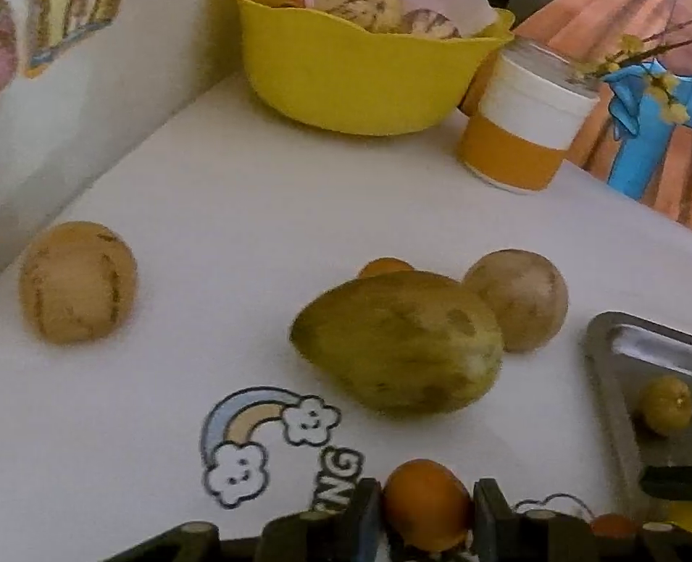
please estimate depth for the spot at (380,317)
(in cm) 17.5 centimetres from the camera.
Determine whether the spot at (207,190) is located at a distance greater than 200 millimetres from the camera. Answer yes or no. Yes.
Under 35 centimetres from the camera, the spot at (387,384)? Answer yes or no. Yes.
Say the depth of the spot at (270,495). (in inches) It's 6.3 inches away.
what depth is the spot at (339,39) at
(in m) Somewhere near 0.296 metres.
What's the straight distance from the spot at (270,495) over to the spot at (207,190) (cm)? Close to 18.2 centimetres.
